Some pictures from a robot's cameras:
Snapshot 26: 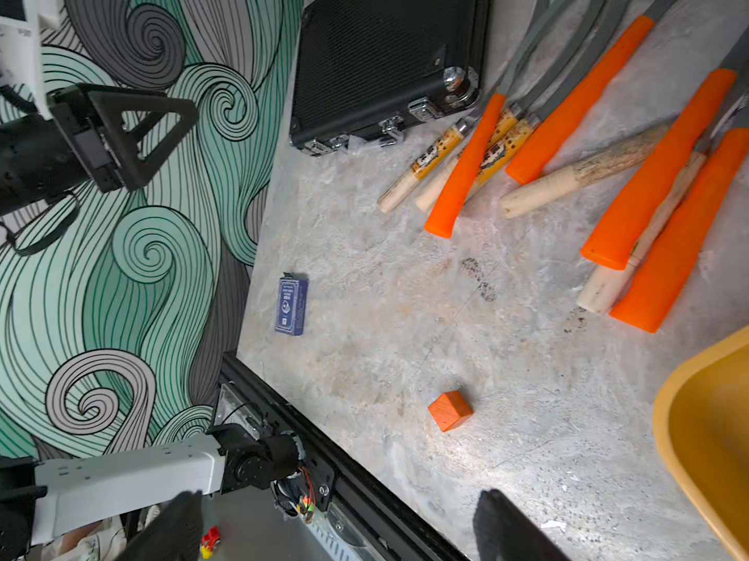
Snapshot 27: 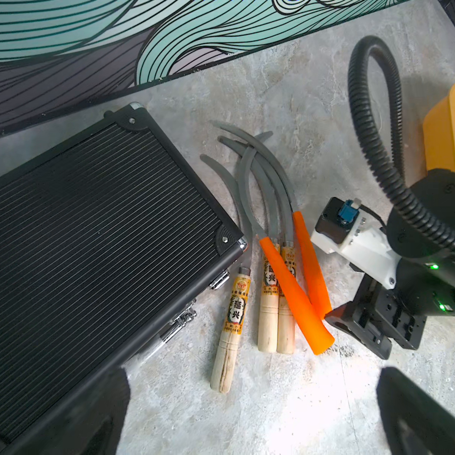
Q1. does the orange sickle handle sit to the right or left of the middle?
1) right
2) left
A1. 1)

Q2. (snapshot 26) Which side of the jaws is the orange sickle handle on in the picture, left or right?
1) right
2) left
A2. 1)

